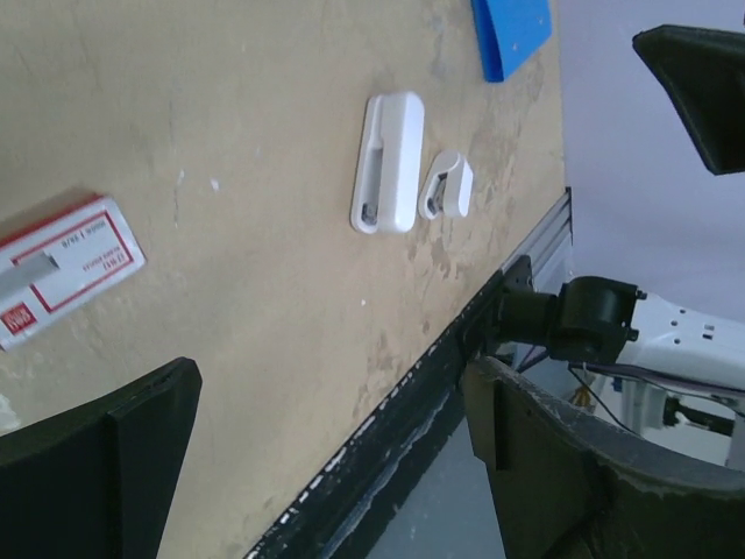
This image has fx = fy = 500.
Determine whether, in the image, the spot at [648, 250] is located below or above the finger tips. Above
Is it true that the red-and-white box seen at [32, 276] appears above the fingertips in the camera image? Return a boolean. True
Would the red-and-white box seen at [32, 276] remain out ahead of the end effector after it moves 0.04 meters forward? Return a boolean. True
